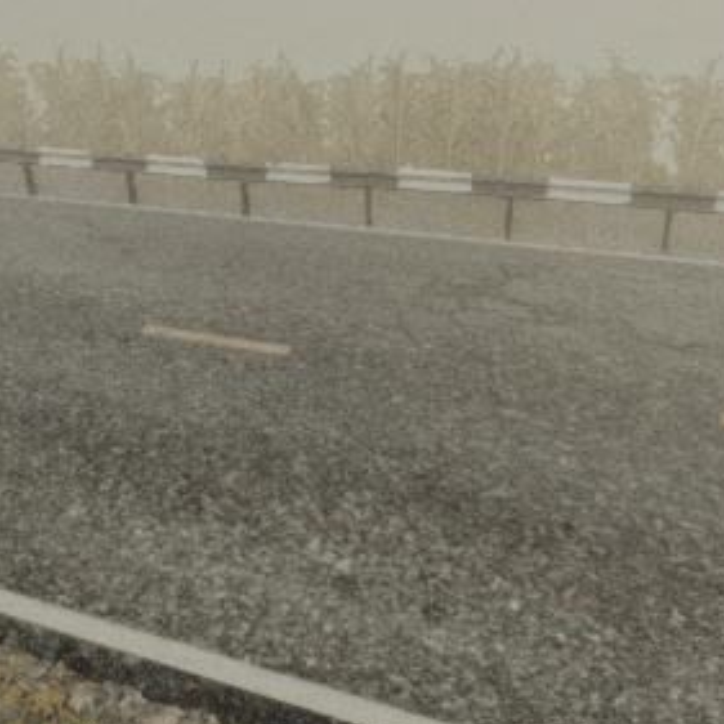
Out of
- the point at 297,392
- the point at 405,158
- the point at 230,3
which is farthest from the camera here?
the point at 230,3

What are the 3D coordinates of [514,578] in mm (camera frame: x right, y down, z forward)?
(1051, 1502, 6024)

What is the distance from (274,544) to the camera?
6.32 meters

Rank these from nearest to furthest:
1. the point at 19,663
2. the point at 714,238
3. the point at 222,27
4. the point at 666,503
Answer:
the point at 19,663 < the point at 666,503 < the point at 714,238 < the point at 222,27

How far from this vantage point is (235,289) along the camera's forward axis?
9854 mm

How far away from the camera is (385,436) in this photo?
7.35 metres

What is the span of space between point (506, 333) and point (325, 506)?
3.19 meters

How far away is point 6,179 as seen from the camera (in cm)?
1451

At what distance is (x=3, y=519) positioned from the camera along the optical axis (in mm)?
6609

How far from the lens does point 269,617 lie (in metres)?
5.79

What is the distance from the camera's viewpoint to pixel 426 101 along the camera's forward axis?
12.6 metres

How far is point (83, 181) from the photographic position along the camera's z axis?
14.3m

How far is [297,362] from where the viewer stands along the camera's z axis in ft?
27.6

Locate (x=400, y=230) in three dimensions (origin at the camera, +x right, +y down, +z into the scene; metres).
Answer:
(0.52, -1.89, 11.62)

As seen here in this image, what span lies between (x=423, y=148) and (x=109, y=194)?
5.36 meters

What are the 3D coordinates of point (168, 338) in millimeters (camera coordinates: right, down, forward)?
(-2122, -275, 8853)

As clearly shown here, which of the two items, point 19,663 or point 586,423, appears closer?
point 19,663

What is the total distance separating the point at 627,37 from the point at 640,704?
26416mm

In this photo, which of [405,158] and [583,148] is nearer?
[583,148]

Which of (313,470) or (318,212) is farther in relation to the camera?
(318,212)

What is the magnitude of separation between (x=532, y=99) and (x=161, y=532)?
9022 mm

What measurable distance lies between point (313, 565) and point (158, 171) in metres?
8.02
